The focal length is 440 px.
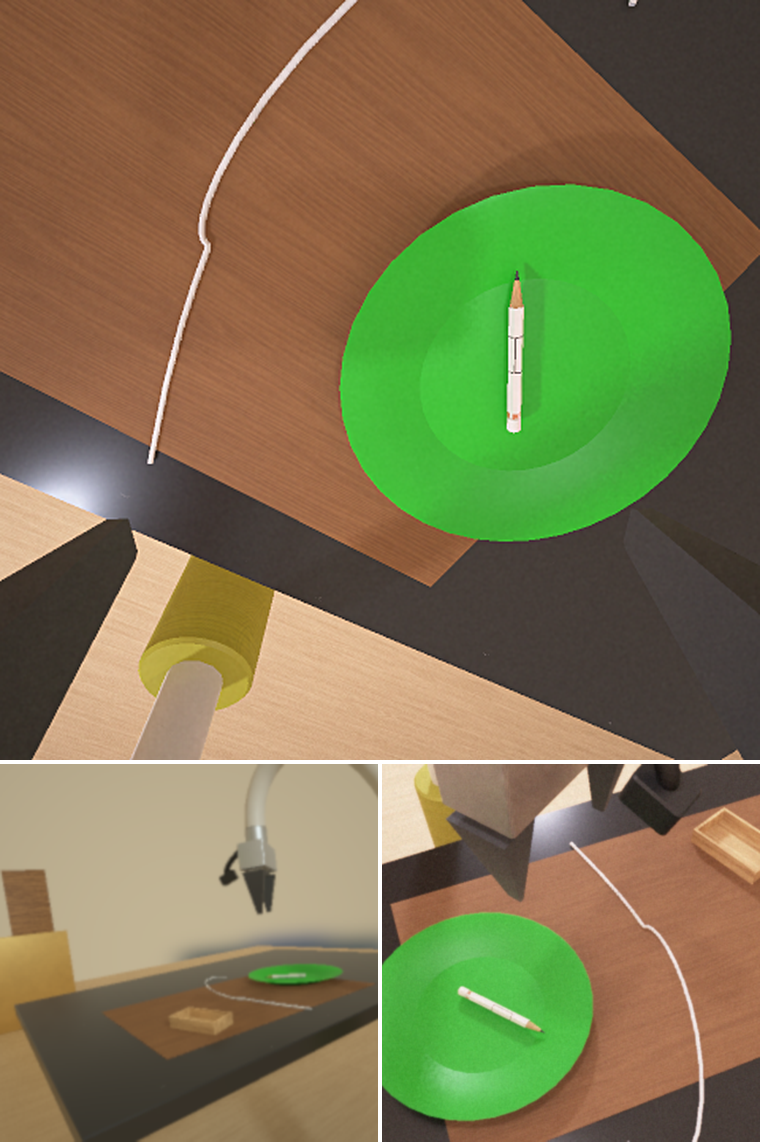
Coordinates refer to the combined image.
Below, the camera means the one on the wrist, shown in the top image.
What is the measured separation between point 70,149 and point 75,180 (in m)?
0.01

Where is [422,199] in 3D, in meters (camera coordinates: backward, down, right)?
(-0.231, -0.094, 0.022)

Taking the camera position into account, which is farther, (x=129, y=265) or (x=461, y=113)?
(x=129, y=265)

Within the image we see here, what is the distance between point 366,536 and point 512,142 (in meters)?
0.26

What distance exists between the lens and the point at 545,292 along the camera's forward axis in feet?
0.81

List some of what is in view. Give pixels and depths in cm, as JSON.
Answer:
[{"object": "plate", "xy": [585, 363], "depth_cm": 26.5}, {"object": "pencil", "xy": [515, 356], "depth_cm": 25.2}]

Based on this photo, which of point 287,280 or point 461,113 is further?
point 287,280

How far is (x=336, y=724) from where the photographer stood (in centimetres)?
147.1

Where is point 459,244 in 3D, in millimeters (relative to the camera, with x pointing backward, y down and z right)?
(-226, -69, 41)

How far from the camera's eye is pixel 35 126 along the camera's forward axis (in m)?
0.21

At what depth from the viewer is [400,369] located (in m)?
0.26

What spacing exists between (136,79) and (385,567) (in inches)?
13.05

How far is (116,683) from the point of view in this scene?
1.37 meters

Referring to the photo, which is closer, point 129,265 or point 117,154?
point 117,154

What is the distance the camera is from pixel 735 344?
267mm

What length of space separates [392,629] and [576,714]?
21.1 centimetres

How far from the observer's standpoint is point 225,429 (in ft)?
0.93

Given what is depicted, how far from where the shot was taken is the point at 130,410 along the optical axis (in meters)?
0.28
